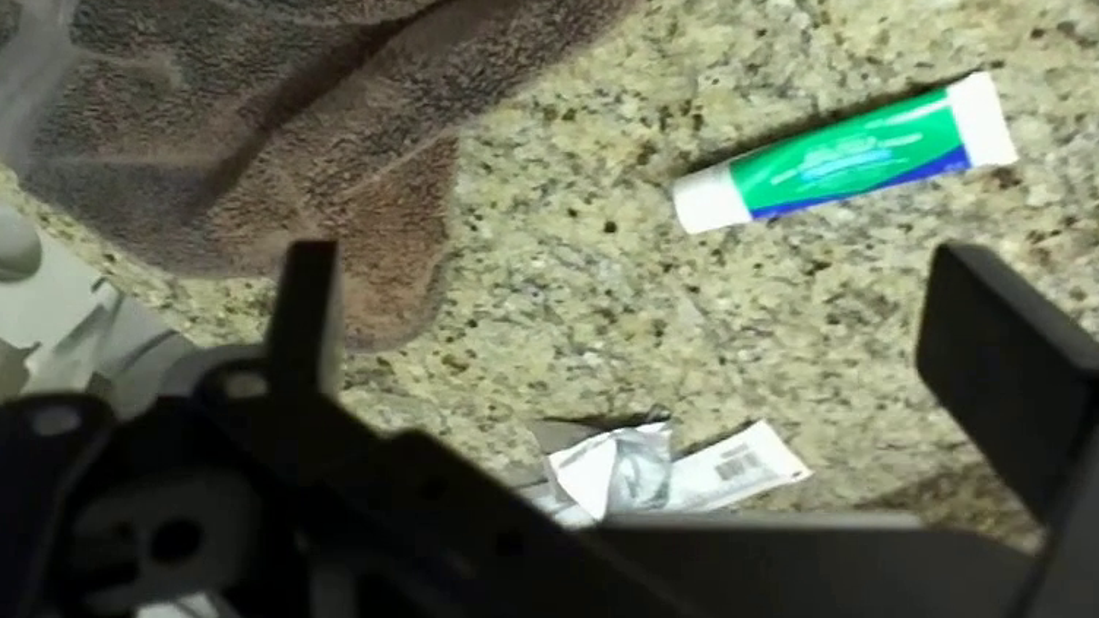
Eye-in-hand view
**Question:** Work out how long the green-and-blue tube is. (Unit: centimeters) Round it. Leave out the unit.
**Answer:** 12

